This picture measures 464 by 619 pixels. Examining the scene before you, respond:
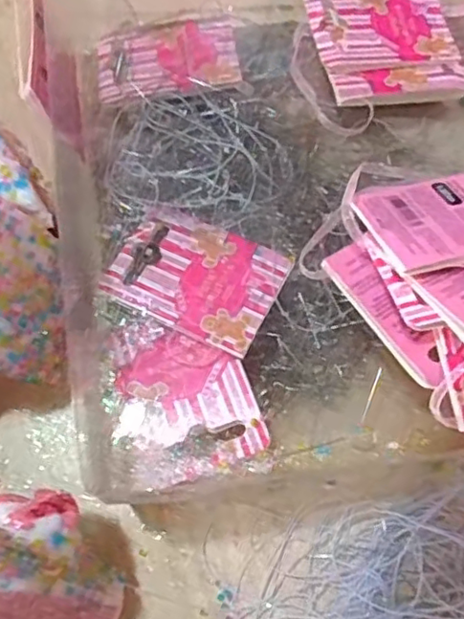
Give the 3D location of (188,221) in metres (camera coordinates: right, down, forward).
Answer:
(-0.016, -0.033, 0.230)

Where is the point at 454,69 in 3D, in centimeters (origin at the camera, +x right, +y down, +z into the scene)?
(9.1, -9.8, 25.5)

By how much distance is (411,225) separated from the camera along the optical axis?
21.4 cm

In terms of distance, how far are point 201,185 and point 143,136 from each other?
3.5 centimetres

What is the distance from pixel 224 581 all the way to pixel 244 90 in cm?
18.9

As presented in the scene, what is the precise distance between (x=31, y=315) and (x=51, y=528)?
72 mm

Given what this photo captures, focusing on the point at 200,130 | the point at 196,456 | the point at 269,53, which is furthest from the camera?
the point at 269,53

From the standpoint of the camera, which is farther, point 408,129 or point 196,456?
point 408,129

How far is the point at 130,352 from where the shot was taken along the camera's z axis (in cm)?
21.3

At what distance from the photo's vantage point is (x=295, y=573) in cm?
20.3

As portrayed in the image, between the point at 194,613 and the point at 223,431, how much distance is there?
64 mm

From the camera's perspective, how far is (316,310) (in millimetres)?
224

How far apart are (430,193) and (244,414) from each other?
108mm

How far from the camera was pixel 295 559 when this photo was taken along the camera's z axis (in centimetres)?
20.5

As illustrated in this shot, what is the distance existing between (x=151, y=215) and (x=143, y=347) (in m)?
0.053

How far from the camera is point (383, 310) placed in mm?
210

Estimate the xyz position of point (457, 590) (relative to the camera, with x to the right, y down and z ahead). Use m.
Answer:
(0.075, 0.094, 0.196)

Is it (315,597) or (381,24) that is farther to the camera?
(381,24)

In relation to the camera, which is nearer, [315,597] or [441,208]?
[315,597]

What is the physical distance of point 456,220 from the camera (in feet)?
0.704

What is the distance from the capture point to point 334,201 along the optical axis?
0.780 feet

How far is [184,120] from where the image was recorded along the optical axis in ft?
0.813

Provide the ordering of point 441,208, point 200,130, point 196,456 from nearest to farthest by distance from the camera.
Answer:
point 196,456, point 441,208, point 200,130
